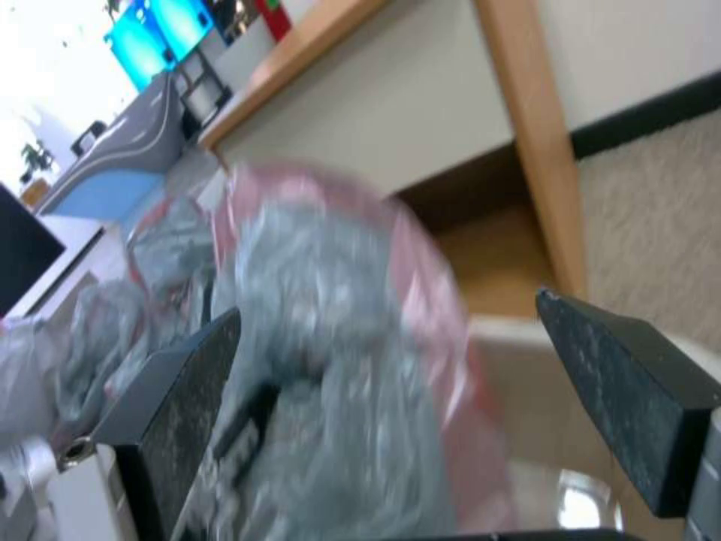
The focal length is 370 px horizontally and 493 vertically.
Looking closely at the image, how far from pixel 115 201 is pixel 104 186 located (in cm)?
18.2

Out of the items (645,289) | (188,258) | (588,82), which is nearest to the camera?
(645,289)

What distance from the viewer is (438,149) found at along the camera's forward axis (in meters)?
0.425

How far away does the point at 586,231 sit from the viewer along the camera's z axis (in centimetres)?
64.8

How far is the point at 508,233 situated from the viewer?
629 millimetres

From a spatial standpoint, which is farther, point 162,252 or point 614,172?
point 162,252

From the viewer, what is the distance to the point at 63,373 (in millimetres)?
842

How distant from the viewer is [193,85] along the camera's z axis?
540.2cm

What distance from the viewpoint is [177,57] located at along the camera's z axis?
204.37 inches

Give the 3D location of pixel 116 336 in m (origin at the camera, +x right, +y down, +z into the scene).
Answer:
(-0.609, 0.119, 0.903)

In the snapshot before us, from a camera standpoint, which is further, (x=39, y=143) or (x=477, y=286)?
(x=39, y=143)

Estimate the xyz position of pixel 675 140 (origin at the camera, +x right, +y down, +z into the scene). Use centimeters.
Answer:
(56.2, -17.7, 64.8)

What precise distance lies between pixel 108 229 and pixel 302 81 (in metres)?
5.477

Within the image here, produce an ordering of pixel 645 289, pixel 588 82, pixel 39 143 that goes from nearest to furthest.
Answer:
1. pixel 645 289
2. pixel 588 82
3. pixel 39 143

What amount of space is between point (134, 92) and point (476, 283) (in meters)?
5.604

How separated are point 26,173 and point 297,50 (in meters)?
5.413

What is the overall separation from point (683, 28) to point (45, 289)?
561.1 cm

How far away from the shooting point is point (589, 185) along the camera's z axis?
0.701m

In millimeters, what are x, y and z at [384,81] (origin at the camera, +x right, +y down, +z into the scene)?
(25, -155, 394)

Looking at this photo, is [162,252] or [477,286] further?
[162,252]

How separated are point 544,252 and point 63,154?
5596mm

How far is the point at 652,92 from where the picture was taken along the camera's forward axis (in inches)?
25.60

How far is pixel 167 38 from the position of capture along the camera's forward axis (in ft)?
16.624
